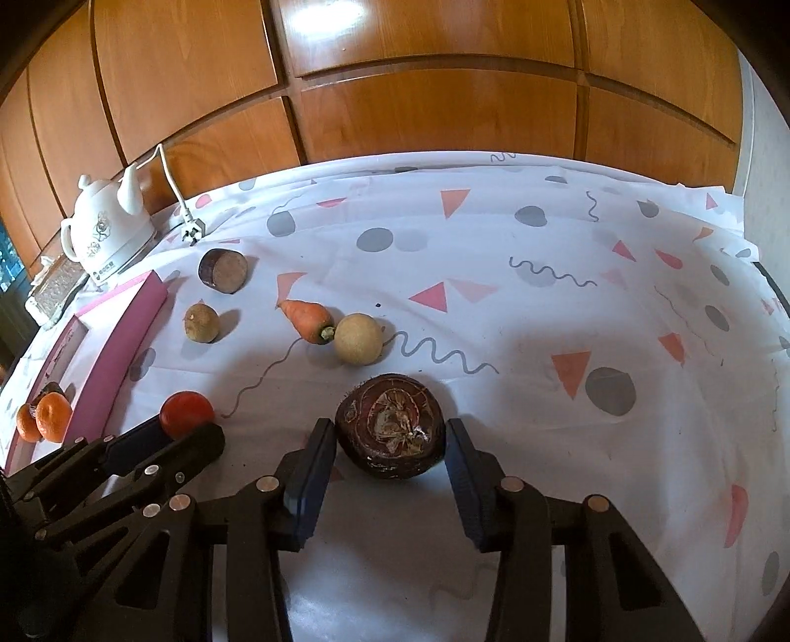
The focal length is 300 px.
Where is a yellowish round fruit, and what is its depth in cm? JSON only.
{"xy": [358, 341], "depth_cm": 14.9}
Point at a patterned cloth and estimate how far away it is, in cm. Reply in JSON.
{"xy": [605, 337], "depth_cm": 14.5}
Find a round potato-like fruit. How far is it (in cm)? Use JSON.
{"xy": [201, 322], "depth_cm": 17.2}
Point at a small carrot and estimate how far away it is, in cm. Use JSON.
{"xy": [311, 319], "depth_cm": 16.5}
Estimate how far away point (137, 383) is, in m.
0.163
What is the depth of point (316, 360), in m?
0.164
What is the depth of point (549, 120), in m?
0.268
